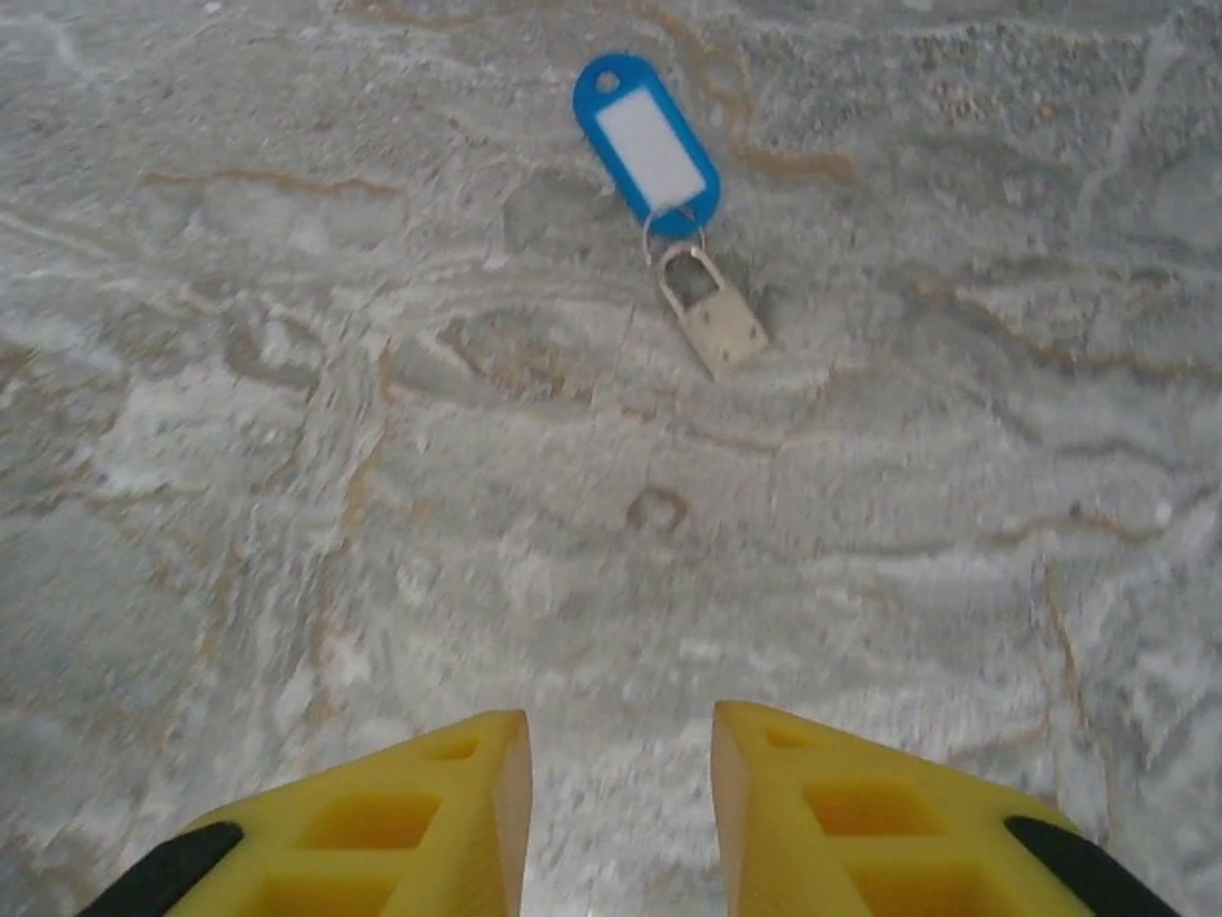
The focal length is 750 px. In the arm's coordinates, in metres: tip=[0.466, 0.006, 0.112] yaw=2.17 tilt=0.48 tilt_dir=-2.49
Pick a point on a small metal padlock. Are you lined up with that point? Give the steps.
Small metal padlock: pixel (711, 321)
Spot straight below the gripper: (630, 617)
Error right in the image ≈ 0.020 m
Error up in the image ≈ 0.071 m
Image right, in the arm's axes = (cos(yaw), sin(yaw)) = (cos(2.17), sin(2.17)) = (-0.564, 0.826)
Image up, in the arm's axes = (-sin(yaw), cos(yaw)) = (-0.826, -0.564)
Move = error right × image right + error up × image up = 0.020 × (-0.564, 0.826) + 0.071 × (-0.826, -0.564) = (-0.070, -0.024) m
Target = tip + move = (0.466, 0.006) + (-0.070, -0.024) = (0.396, -0.018) m
Distance to move = √((-0.070)² + (-0.024)²) = 0.074 m
Lined up (within 0.02 m)? 0.074 ≥ 0.02, so no
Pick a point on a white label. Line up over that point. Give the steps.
White label: pixel (650, 144)
Spot straight below the gripper: (630, 617)
Error right in the image ≈ 0.007 m
Error up in the image ≈ 0.117 m
Image right, in the arm's axes = (cos(yaw), sin(yaw)) = (cos(2.17), sin(2.17)) = (-0.564, 0.826)
Image up, in the arm's axes = (-sin(yaw), cos(yaw)) = (-0.826, -0.564)
Move = error right × image right + error up × image up = 0.007 × (-0.564, 0.826) + 0.117 × (-0.826, -0.564) = (-0.101, -0.060) m
Target = tip + move = (0.466, 0.006) + (-0.101, -0.060) = (0.365, -0.054) m
Distance to move = √((-0.101)² + (-0.060)²) = 0.117 m
Lined up to begin with (within 0.02 m)? 0.117 ≥ 0.02, so no
